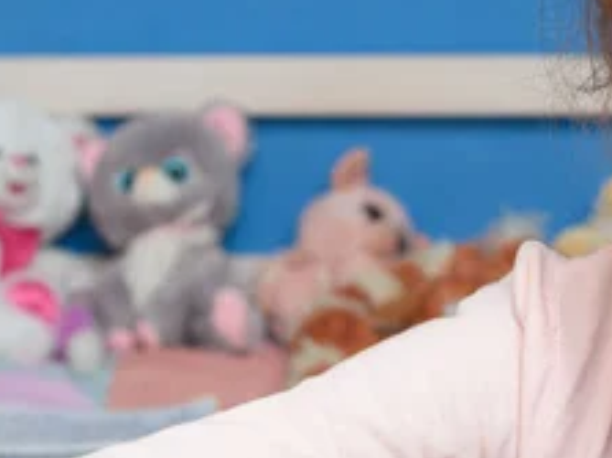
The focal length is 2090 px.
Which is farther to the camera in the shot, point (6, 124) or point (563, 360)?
point (6, 124)

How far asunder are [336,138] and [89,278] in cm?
37

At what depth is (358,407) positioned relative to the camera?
106 cm

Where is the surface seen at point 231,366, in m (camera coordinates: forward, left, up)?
(2.46, 0.09, -0.16)

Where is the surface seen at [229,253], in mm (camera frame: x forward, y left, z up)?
(2760, 100, -33)

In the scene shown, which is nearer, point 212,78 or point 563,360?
point 563,360

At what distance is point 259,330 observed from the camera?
255 cm

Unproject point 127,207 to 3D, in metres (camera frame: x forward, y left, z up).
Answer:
(2.62, 0.22, 0.03)

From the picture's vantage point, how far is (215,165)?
2.62 meters

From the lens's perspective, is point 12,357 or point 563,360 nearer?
point 563,360

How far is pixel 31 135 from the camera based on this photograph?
8.64ft

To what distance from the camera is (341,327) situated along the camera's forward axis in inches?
95.0

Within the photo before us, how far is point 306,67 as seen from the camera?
8.79 feet

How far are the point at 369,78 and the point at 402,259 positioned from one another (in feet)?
0.85

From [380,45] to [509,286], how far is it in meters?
1.60

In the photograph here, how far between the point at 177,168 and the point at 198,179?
0.11 ft

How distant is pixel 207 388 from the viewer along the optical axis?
238 centimetres

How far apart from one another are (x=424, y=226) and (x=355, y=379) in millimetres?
1654

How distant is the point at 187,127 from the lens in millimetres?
2629

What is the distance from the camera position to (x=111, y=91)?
8.89 feet

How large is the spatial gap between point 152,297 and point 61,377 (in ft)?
0.52
